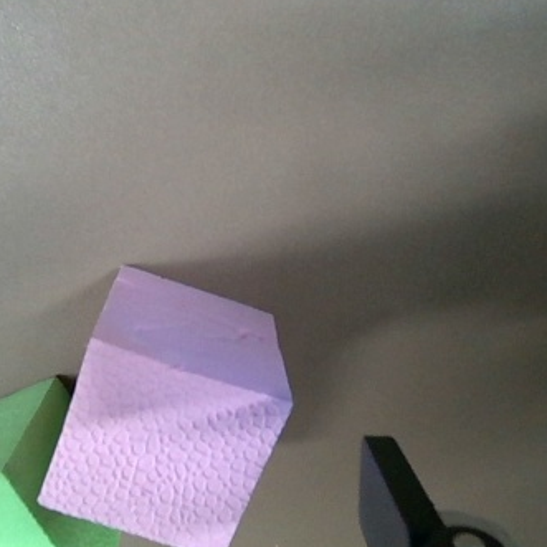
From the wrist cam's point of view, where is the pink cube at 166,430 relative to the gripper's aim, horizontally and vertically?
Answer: left 3 millimeters / up 3 millimeters
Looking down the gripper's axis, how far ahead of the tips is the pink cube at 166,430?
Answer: 17 millimeters
